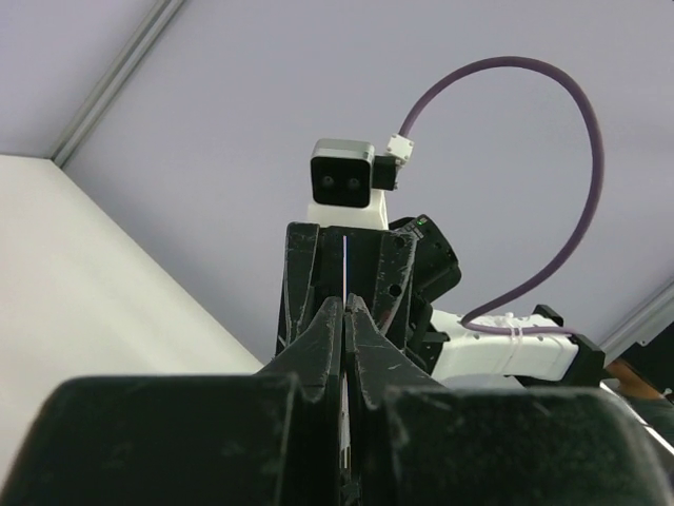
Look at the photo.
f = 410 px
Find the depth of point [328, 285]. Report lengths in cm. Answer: 27.1 cm
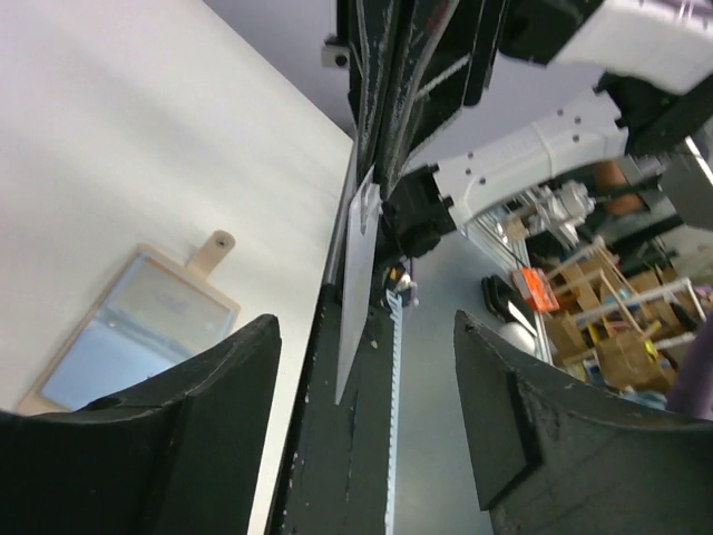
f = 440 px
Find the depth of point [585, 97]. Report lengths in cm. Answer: 44.7 cm
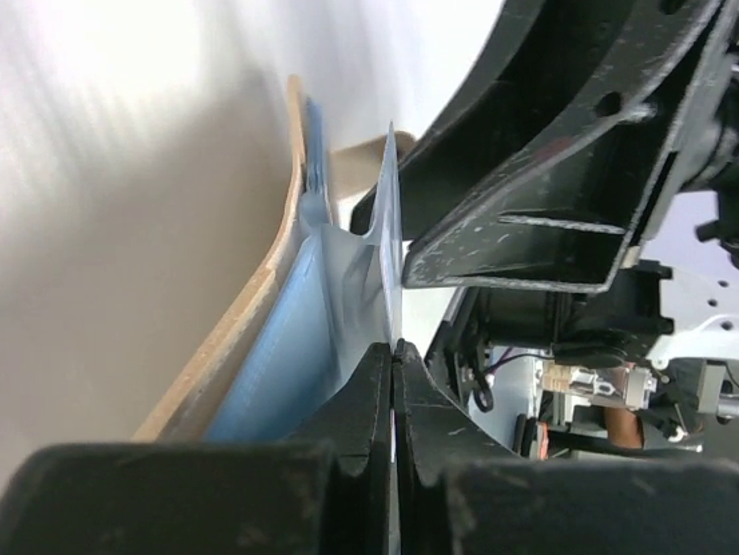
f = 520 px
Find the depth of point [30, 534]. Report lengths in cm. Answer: 3.2 cm
